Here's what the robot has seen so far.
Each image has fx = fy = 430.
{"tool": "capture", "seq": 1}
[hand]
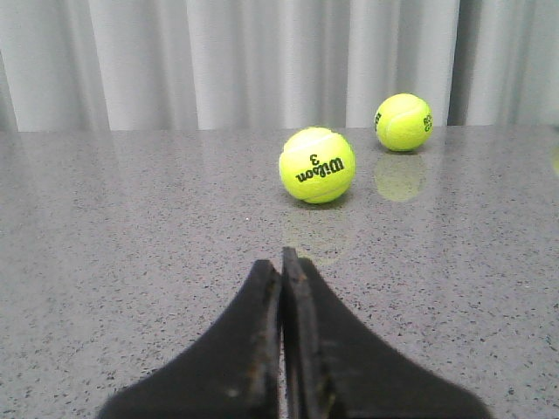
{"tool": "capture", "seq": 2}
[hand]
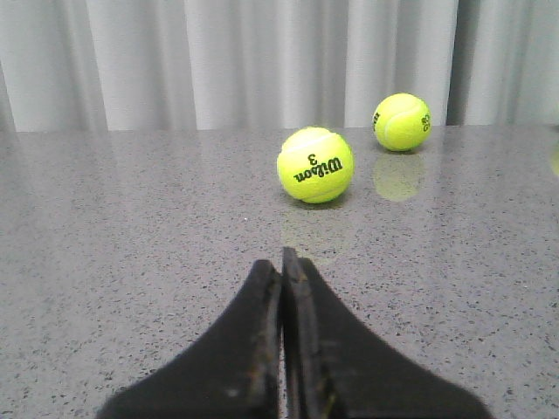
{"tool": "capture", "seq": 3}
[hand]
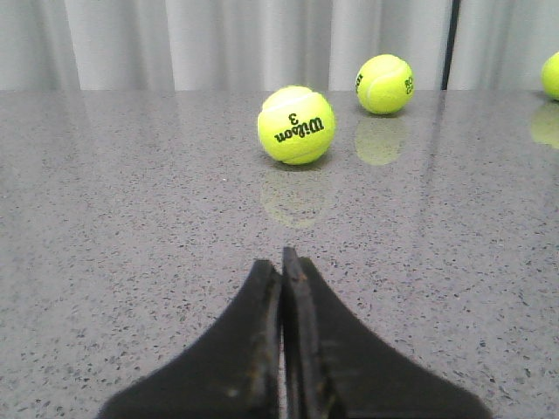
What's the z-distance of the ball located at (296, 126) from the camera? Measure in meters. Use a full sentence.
The camera is separated from the ball located at (296, 126) by 0.364 m.

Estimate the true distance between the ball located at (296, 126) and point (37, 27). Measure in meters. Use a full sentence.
The 3D distance between the ball located at (296, 126) and point (37, 27) comes to 0.529 m.

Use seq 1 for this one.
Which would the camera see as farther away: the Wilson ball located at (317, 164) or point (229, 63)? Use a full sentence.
Of the Wilson ball located at (317, 164) and point (229, 63), the one farther from the camera is point (229, 63).

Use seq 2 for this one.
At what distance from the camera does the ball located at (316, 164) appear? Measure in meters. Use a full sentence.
The picture puts the ball located at (316, 164) at a depth of 0.374 m.

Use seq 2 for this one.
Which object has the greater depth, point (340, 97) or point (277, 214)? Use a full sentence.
For point (340, 97) versus point (277, 214), the deeper object is point (340, 97).

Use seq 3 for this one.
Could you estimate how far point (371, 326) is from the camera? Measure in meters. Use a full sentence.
The range from the camera to point (371, 326) is 0.211 m.

